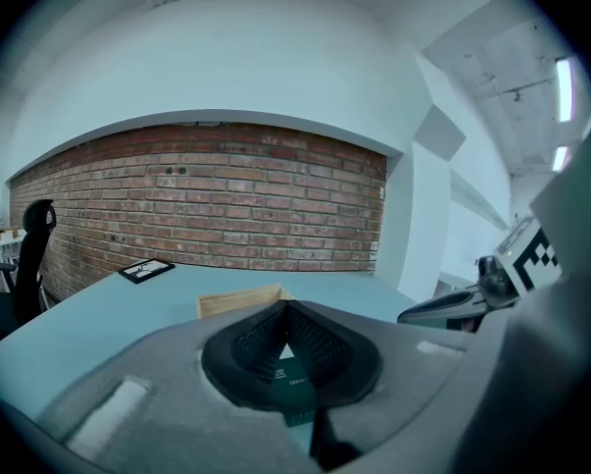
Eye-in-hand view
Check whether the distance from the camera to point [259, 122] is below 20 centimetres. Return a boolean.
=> False
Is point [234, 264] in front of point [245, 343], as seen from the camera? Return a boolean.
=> False
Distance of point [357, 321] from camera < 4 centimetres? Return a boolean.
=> False
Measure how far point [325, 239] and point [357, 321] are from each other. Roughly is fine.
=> Around 67 centimetres.
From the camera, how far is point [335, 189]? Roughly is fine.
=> Around 70 centimetres.
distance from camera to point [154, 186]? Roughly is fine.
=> Around 51 centimetres.
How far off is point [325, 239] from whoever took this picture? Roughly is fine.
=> Around 74 centimetres.
